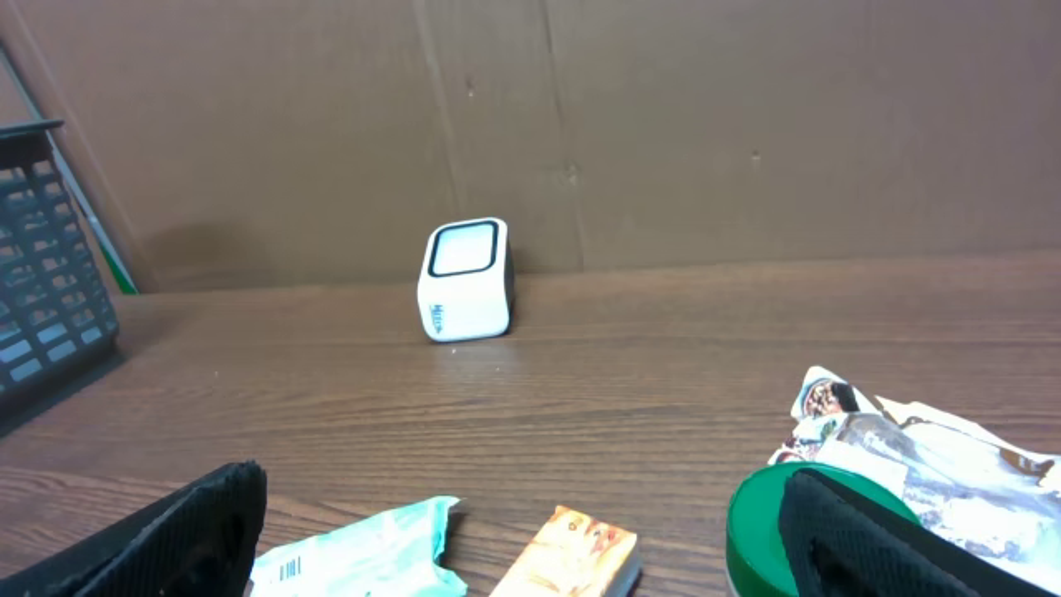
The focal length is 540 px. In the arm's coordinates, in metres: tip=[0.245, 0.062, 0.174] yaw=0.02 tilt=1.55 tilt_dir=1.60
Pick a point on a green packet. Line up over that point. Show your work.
Green packet: at (373, 558)
Where the gripper would land: below the picture
Error right in the picture: about -0.116 m
Error up in the picture: about 0.129 m
Picture right, in the arm's axes = (cos(yaw), sin(yaw)) = (cos(0.02), sin(0.02)) = (1.000, 0.020)
Picture up, in the arm's axes = (-sin(yaw), cos(yaw)) = (-0.020, 1.000)
Move = error right * picture right + error up * picture up = -0.116 * (1.000, 0.020) + 0.129 * (-0.020, 1.000) = (-0.119, 0.127) m
Target = tip + move = (0.245, 0.062) + (-0.119, 0.127) = (0.126, 0.189) m
Distance to move = sqrt((-0.119)^2 + 0.127^2) = 0.174 m
Lined up to begin with (within 0.02 m)? 0.174 >= 0.02, so no
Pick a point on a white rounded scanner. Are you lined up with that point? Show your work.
White rounded scanner: at (466, 289)
Where the gripper would land: below the picture
Error right in the picture: about -0.089 m
Error up in the picture: about 0.407 m
Picture right, in the arm's axes = (cos(yaw), sin(yaw)) = (cos(0.02), sin(0.02)) = (1.000, 0.020)
Picture up, in the arm's axes = (-sin(yaw), cos(yaw)) = (-0.020, 1.000)
Move = error right * picture right + error up * picture up = -0.089 * (1.000, 0.020) + 0.407 * (-0.020, 1.000) = (-0.097, 0.405) m
Target = tip + move = (0.245, 0.062) + (-0.097, 0.405) = (0.148, 0.467) m
Distance to move = sqrt((-0.097)^2 + 0.405^2) = 0.416 m
Lined up (within 0.02 m)? 0.416 >= 0.02, so no
